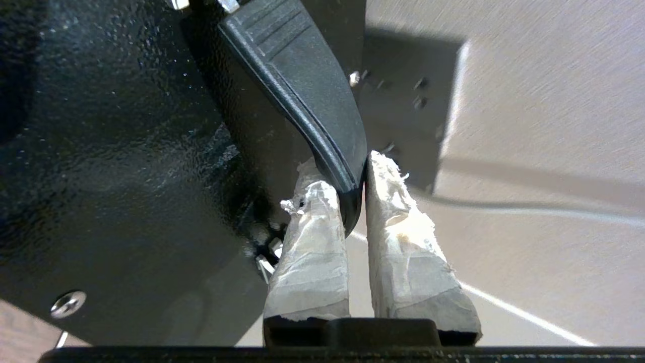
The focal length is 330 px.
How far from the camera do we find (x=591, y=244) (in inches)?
12.47

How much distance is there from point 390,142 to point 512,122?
10.7cm

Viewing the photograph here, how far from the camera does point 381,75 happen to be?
0.259 metres

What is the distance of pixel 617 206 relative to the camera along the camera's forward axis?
26.7 centimetres

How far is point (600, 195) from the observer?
10.40 inches

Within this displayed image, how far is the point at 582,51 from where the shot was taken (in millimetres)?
188

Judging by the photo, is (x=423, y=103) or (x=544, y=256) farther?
(x=544, y=256)

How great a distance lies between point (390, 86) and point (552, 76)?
10.9 centimetres

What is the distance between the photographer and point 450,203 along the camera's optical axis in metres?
0.358

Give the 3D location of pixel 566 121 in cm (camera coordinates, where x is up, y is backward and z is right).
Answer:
(4.4, -22.7, 17.1)

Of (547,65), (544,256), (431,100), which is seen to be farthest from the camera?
(544,256)

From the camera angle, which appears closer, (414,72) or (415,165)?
(414,72)

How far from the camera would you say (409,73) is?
0.815 ft

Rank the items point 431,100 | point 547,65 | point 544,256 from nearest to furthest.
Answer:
point 547,65
point 431,100
point 544,256

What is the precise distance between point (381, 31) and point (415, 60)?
0.108 ft

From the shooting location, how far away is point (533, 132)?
246 mm

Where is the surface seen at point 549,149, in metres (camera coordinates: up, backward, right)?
(0.027, -0.251, 0.175)

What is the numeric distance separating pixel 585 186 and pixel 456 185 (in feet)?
0.340

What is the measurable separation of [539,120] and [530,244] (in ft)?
0.600

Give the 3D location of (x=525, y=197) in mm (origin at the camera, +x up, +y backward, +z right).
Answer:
(-13, -304, 190)

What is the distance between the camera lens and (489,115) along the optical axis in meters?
0.249

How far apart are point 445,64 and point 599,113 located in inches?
4.11

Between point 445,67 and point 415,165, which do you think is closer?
point 445,67
